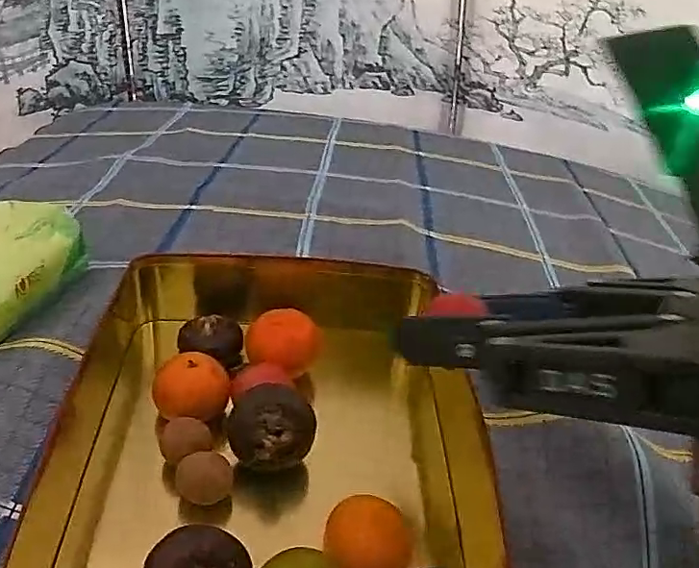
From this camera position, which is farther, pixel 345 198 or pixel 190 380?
pixel 345 198

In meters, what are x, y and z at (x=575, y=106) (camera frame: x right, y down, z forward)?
(0.367, -0.288, 0.861)

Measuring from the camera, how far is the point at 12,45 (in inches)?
31.27

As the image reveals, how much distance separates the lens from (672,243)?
608mm

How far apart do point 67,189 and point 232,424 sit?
1.250ft

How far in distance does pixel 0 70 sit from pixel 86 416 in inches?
32.90

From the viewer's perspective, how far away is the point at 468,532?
0.23m

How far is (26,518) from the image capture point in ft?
0.56

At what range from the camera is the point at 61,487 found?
8.19 inches

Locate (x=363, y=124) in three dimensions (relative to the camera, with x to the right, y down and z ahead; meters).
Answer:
(0.028, -0.214, 0.778)

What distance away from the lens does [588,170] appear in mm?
771

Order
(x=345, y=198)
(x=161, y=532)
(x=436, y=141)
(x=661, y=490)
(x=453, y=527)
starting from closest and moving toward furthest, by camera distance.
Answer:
(x=161, y=532)
(x=453, y=527)
(x=661, y=490)
(x=345, y=198)
(x=436, y=141)

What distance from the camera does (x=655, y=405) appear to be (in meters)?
0.13

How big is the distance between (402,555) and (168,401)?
133 mm

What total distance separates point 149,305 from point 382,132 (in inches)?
19.54

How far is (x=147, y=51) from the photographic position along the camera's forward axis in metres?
0.83

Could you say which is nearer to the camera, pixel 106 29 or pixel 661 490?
pixel 661 490

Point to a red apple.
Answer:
[455,307]
